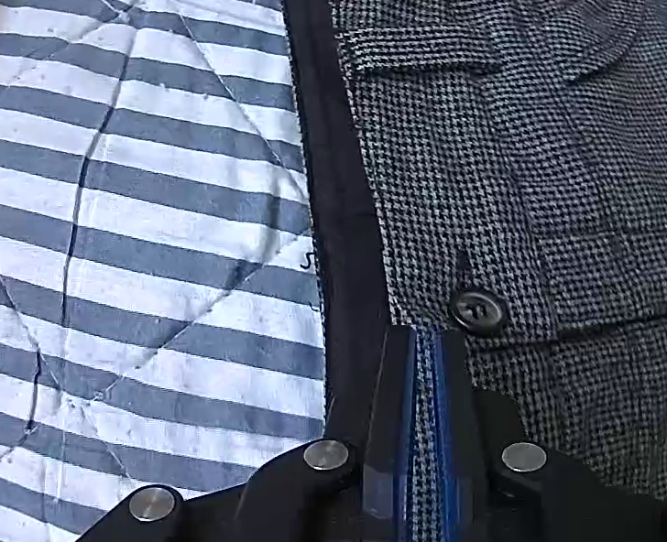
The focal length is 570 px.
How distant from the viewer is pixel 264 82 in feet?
0.603

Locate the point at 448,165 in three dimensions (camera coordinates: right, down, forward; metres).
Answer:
(0.036, -0.033, 0.173)

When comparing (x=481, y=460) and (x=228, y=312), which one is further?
(x=228, y=312)

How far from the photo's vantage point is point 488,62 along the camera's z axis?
0.182m

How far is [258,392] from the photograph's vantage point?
162mm

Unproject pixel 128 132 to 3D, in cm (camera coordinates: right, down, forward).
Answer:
(-6.8, -4.3, 17.2)

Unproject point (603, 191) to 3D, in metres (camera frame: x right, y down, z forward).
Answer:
(0.093, -0.026, 0.177)

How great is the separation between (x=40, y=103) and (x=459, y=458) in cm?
17.1

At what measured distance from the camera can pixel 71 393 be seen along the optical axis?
153 millimetres

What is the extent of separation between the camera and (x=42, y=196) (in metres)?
0.163

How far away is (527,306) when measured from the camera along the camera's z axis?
0.533 feet

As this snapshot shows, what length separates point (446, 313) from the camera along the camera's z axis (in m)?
0.160

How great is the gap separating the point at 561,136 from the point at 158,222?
0.138 m

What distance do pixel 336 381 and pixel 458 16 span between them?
13.2 centimetres

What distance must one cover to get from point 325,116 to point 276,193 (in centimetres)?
2.9

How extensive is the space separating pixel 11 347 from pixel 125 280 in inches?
1.73

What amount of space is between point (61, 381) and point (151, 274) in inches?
1.73

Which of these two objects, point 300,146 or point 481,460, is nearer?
point 481,460

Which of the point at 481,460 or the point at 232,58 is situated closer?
the point at 481,460

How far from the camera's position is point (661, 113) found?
0.192 meters

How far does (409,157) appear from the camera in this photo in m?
0.172
